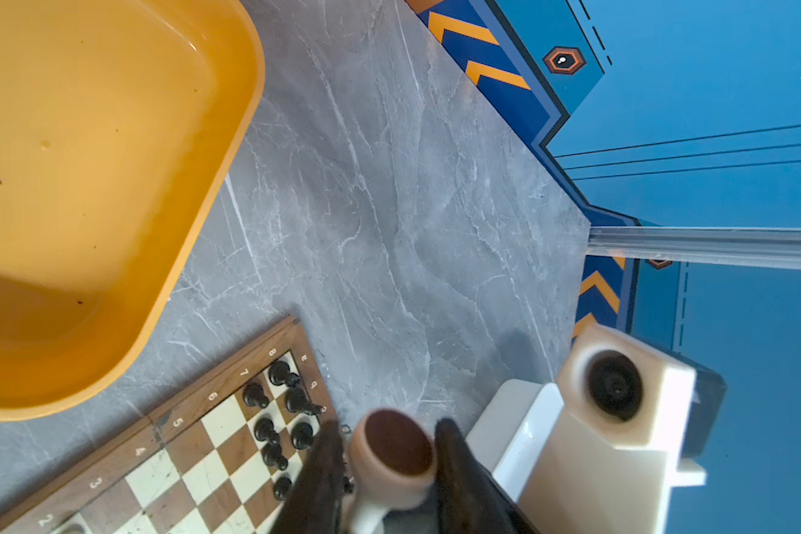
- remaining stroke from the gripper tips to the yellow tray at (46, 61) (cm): 19.7
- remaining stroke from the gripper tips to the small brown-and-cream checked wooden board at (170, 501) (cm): 10.5
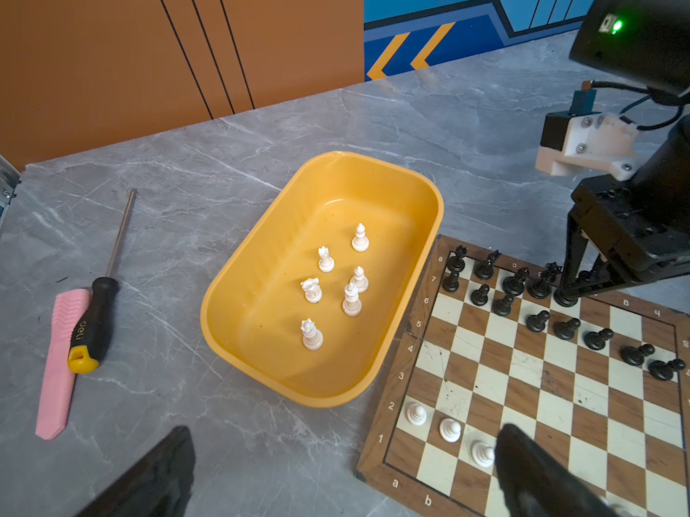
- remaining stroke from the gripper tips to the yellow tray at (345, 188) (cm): 32.7
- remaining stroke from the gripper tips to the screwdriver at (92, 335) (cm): 18.8
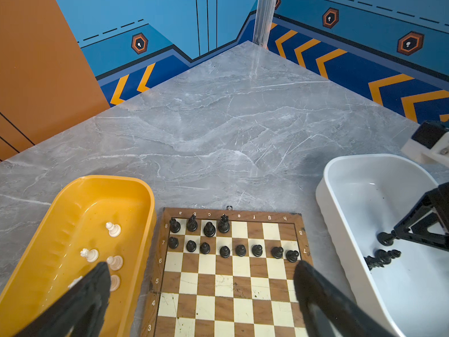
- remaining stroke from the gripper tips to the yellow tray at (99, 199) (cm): 23.6
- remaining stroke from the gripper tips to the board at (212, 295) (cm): 10.0
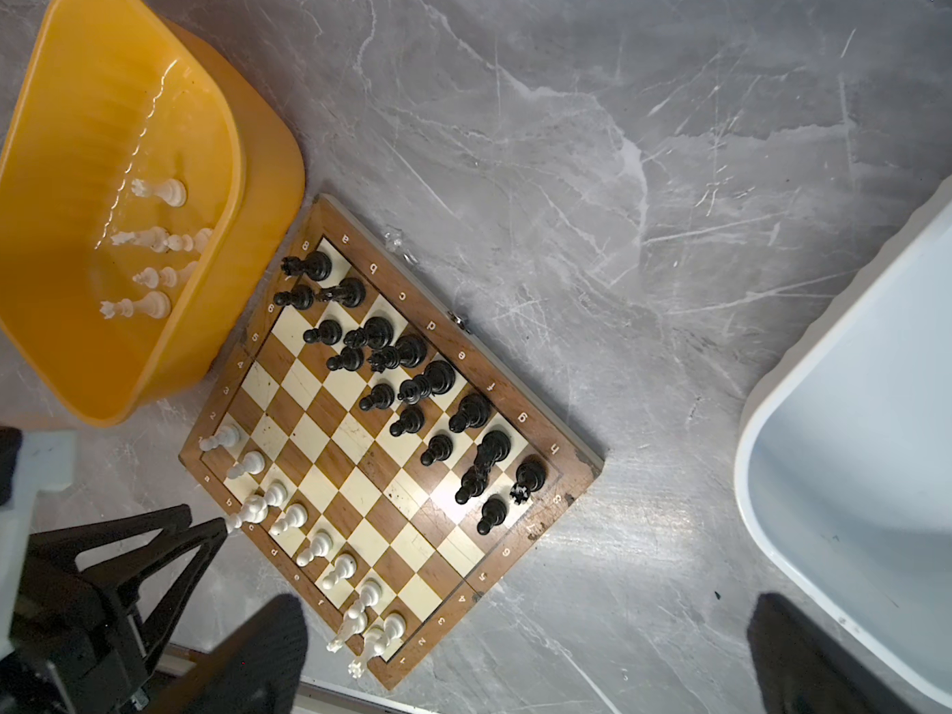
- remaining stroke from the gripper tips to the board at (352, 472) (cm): 19.0
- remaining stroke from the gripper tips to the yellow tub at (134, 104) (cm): 30.3
